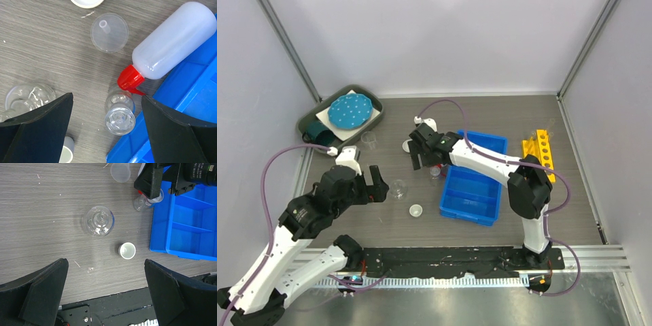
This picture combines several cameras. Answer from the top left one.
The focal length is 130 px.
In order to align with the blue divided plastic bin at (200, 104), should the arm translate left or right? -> right
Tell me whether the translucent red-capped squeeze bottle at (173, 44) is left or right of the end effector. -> right
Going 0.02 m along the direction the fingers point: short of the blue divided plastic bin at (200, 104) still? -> yes
